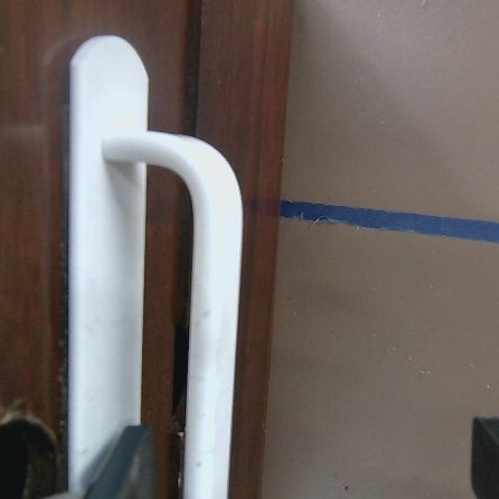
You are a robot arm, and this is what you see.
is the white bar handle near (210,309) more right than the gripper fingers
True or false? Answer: False
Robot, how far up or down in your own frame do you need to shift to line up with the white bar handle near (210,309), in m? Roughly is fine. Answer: 0.05m up
